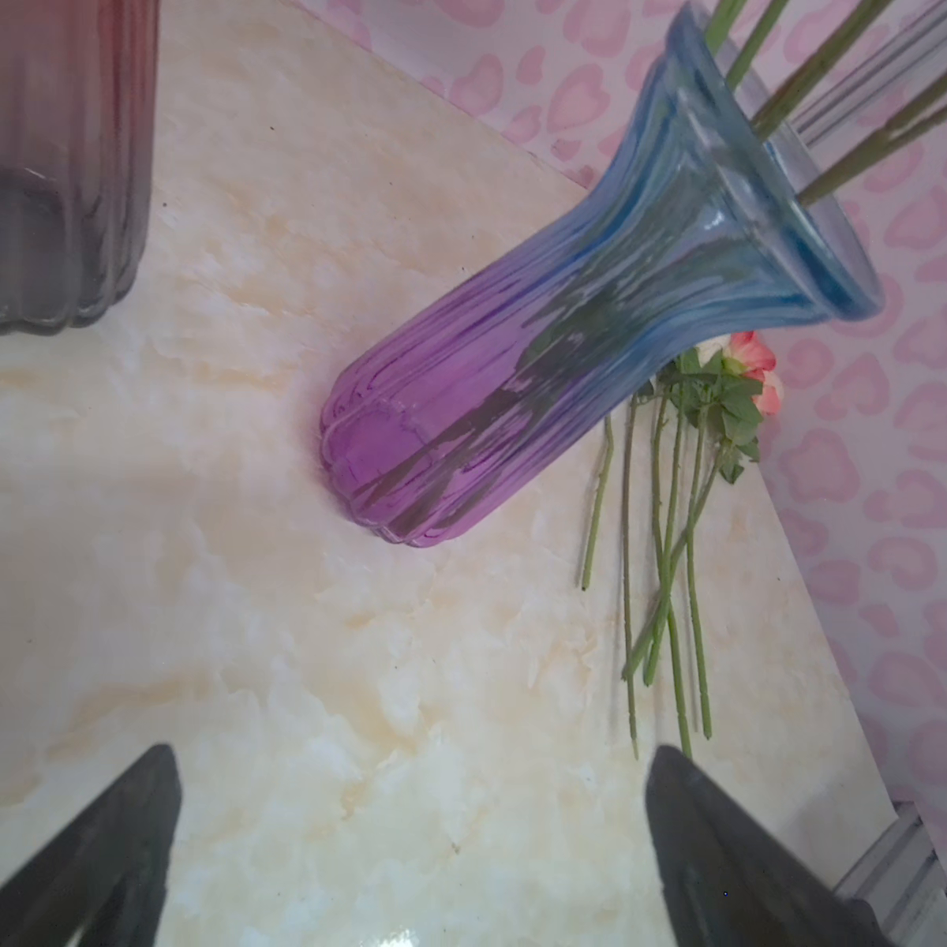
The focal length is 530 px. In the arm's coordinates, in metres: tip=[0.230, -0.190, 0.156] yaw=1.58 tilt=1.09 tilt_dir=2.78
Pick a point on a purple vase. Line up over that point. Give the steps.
Purple vase: at (491, 409)
Going straight down, the gripper lands at: (175, 785)
Gap right in the picture: about 0.072 m
Gap up in the picture: about 0.125 m
Picture right, in the arm's axes = (cos(yaw), sin(yaw)) = (cos(1.58), sin(1.58)) = (-0.009, 1.000)
Picture up, in the arm's axes = (-sin(yaw), cos(yaw)) = (-1.000, -0.009)
Move = gap right * picture right + gap up * picture up = 0.072 * (-0.009, 1.000) + 0.125 * (-1.000, -0.009) = (-0.126, 0.071) m
Target = tip + move = (0.230, -0.190) + (-0.126, 0.071) = (0.104, -0.119) m
Length of the move = sqrt((-0.126)^2 + 0.071^2) = 0.145 m
Lined up to begin with (within 0.02 m)? 0.145 >= 0.02, so no
